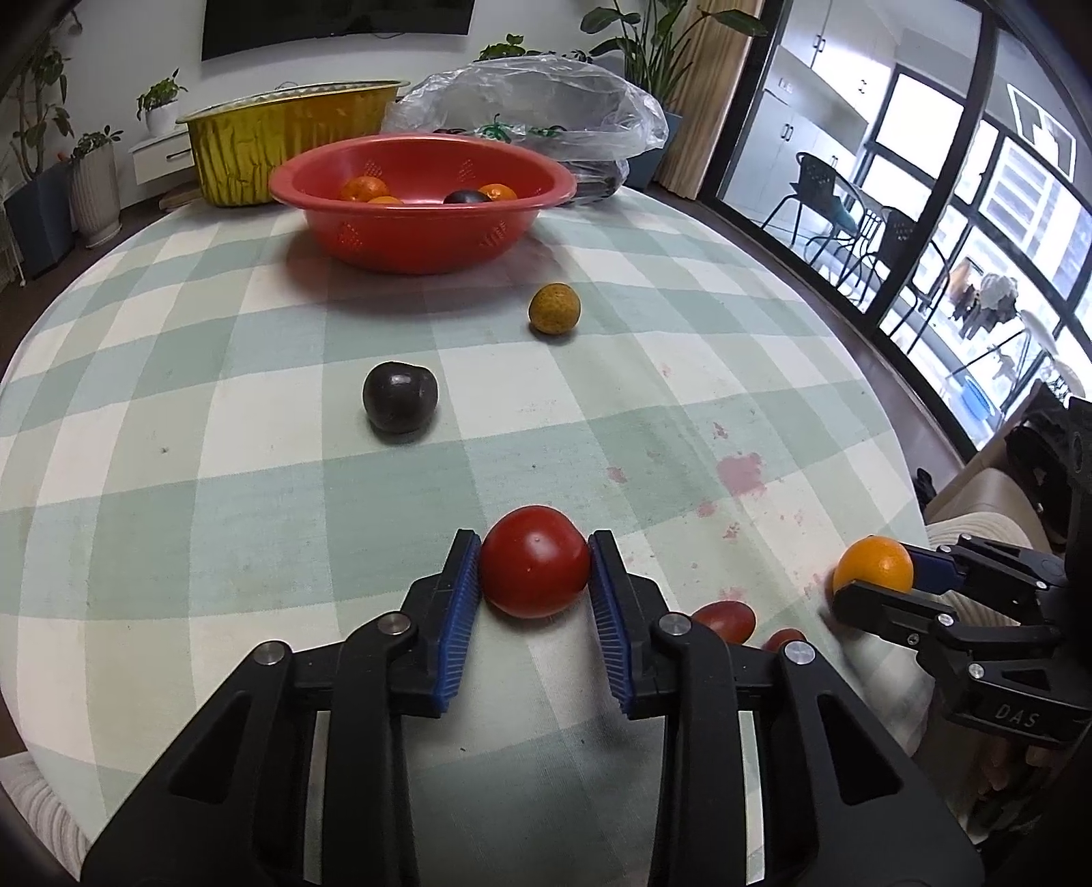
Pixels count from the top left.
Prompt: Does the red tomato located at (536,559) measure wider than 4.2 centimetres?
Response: No.

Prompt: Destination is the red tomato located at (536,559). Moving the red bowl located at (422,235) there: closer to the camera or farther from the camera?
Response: Closer.

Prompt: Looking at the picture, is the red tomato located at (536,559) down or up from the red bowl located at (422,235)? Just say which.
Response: Down.

